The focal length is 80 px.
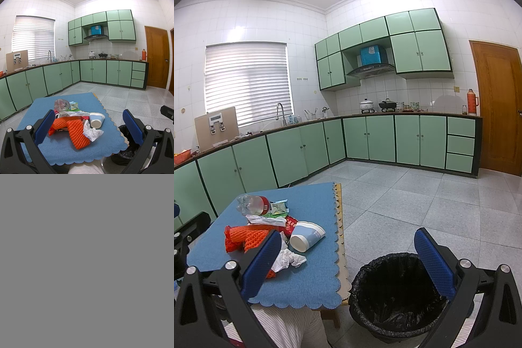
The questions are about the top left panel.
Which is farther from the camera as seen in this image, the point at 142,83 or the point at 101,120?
the point at 142,83

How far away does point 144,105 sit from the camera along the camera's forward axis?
1.265 m

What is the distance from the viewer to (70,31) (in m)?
2.599

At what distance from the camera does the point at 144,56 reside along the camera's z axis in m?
1.708

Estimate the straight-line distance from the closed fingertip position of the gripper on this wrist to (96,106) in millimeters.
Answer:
415

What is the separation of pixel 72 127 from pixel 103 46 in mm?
2894

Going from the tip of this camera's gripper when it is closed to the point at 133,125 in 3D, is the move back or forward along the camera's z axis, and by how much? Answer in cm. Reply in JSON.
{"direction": "back", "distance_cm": 5.5}

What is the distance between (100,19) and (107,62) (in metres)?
1.445

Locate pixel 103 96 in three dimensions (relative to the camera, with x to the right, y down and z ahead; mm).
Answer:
(359, 213, 1773)

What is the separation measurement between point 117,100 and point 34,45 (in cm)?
250.7

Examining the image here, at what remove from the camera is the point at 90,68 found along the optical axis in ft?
8.483

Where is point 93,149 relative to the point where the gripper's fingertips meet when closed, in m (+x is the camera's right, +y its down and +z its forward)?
(0.020, 0.205, 0.121)

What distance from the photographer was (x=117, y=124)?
96.7 cm

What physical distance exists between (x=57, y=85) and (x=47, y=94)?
373mm

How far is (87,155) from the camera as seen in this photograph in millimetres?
223

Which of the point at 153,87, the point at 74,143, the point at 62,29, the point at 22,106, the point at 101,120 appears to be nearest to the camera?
the point at 74,143

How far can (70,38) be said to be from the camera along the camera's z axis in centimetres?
269.4

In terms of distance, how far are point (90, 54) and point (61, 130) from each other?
8.651 ft

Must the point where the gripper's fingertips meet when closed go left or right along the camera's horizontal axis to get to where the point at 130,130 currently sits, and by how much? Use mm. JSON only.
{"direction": "right", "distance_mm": 50}

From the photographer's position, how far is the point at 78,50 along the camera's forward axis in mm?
3194

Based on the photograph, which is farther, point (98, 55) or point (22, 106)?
point (98, 55)

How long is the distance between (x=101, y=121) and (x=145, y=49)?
2731 millimetres

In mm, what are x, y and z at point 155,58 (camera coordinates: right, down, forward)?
(2189, -912, 1815)

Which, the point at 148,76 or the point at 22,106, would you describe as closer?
the point at 22,106

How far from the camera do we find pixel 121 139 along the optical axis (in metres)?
0.273

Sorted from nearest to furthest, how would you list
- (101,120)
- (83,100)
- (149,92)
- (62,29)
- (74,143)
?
(74,143)
(101,120)
(83,100)
(149,92)
(62,29)

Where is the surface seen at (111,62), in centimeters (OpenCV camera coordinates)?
(67.1, -67.6, 217.1)
